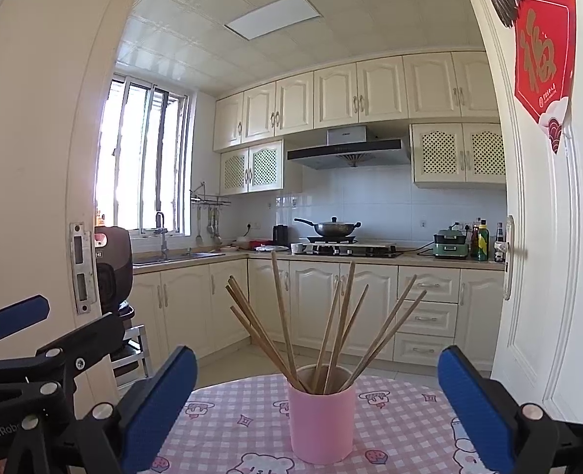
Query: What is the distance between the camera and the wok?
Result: about 7.5 ft
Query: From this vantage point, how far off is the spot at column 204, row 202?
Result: about 9.0 ft
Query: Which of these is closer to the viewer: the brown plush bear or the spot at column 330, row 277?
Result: There isn't a brown plush bear in this view.
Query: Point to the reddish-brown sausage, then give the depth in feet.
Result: I don't see a reddish-brown sausage.
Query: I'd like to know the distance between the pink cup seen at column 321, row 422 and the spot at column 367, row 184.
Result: about 7.7 ft
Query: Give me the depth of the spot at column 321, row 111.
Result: about 7.3 ft
